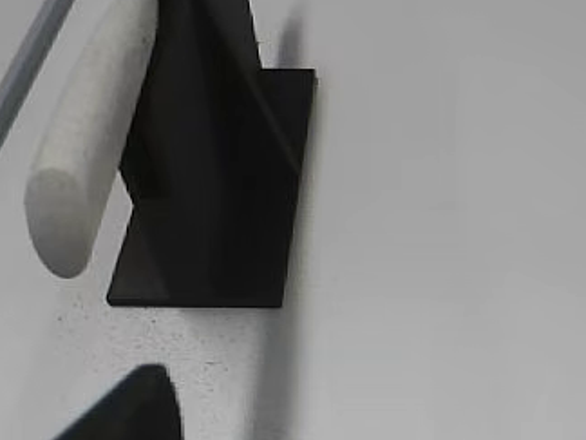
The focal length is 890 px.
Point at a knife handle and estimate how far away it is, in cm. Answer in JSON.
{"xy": [91, 114], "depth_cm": 26.8}
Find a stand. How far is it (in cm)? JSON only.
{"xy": [212, 151], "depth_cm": 38.3}
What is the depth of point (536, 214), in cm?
42.7
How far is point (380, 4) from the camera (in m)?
0.53
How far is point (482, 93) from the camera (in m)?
0.48
